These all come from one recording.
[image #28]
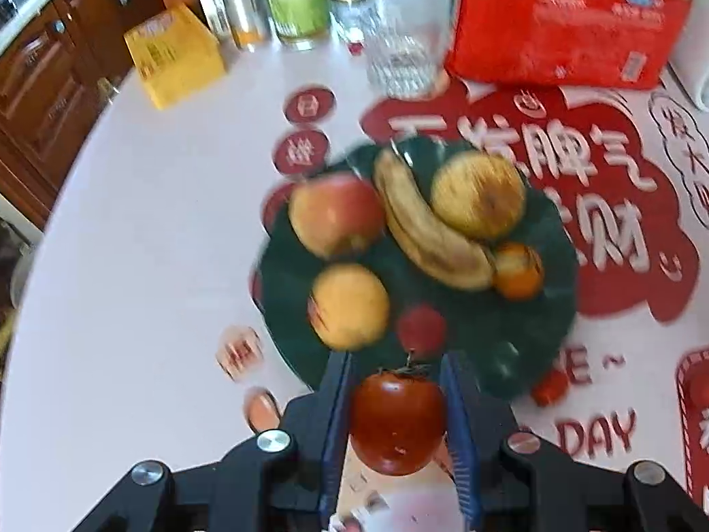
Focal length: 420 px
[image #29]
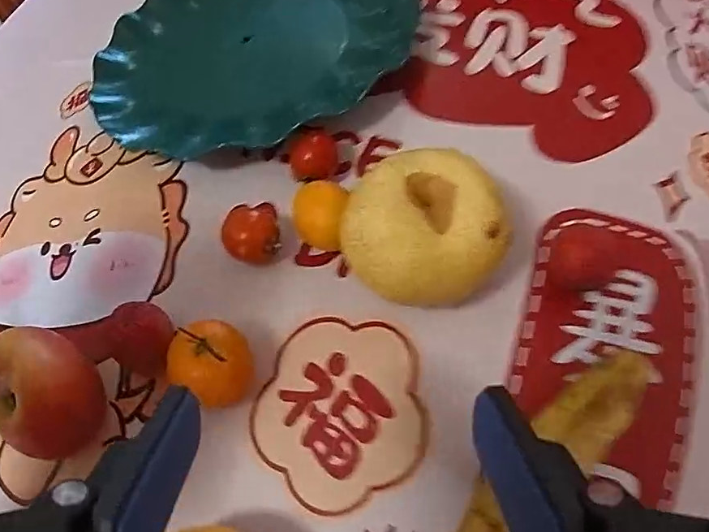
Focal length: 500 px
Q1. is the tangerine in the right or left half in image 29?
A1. Left

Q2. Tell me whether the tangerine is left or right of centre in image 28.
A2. Right

